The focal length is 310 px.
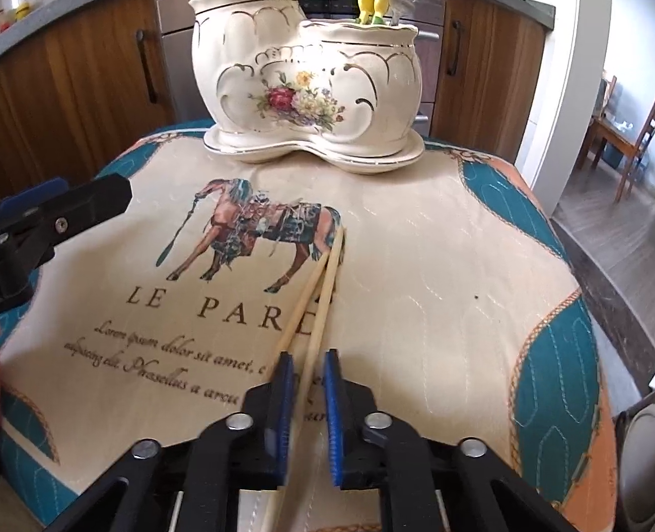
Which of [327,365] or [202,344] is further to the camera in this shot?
[202,344]

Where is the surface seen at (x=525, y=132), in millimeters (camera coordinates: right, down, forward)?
(682, -467, 835)

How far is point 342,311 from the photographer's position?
0.475 feet

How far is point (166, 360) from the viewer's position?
124mm

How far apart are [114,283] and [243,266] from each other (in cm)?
8.4

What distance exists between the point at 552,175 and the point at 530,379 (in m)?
1.12

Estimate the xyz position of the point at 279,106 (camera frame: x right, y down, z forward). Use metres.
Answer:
(-0.032, -0.113, 0.197)

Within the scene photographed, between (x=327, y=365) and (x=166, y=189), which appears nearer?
(x=327, y=365)

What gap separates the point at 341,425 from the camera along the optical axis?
0.256ft

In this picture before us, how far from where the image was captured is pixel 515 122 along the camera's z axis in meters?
0.80

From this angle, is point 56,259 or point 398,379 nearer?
point 398,379

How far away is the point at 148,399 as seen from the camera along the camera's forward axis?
0.11m

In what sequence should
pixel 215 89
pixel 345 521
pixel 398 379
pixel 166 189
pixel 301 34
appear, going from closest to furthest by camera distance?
pixel 345 521 < pixel 398 379 < pixel 301 34 < pixel 215 89 < pixel 166 189

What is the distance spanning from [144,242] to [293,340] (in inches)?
5.00

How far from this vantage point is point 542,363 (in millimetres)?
120

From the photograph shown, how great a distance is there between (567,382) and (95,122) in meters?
0.71

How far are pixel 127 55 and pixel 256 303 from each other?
54.2cm

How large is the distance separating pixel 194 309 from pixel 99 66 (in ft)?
1.78

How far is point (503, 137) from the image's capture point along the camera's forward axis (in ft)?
2.72

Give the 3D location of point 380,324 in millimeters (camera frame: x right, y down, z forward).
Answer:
(24, 27, 140)

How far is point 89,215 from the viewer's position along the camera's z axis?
0.09 m

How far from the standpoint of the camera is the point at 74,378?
0.365 feet

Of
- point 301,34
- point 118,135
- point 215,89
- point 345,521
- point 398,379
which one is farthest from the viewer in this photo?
point 118,135
